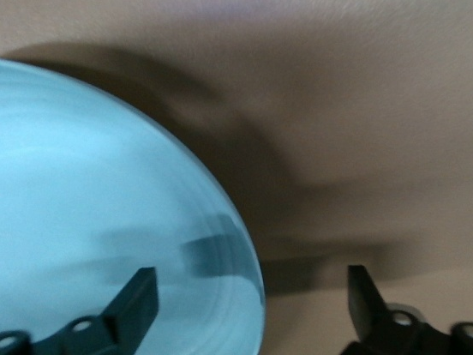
Describe the move, relative to the hand, that would put the fingertips at the blue plate at pixel <102, 201>. Tell me briefly.
Looks like 6.9 cm to the left, 3.8 cm up and 0.7 cm back.
